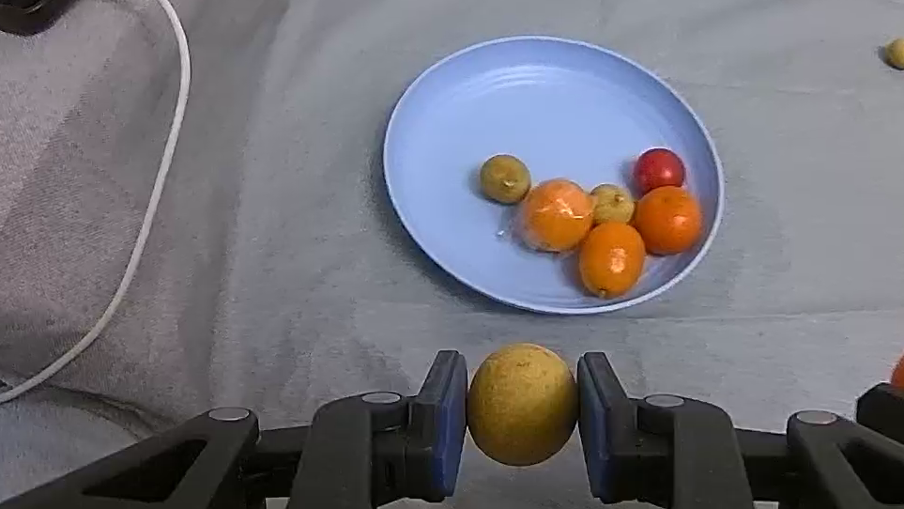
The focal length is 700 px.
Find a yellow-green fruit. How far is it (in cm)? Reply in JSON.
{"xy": [521, 401], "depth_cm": 12.6}
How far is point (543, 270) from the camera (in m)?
0.372
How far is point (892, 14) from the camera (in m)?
0.556
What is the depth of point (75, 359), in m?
0.230
